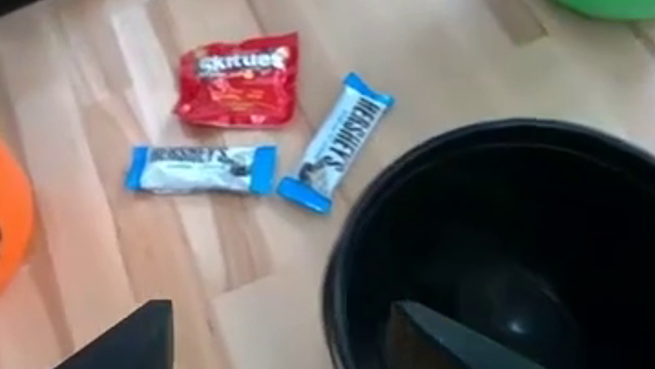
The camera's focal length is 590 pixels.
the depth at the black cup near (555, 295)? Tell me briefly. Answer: Roughly 33.6 cm.
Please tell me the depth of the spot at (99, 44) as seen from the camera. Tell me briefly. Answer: 42.9 cm or so.
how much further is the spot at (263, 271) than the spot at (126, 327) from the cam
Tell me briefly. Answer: Close to 26.2 cm.
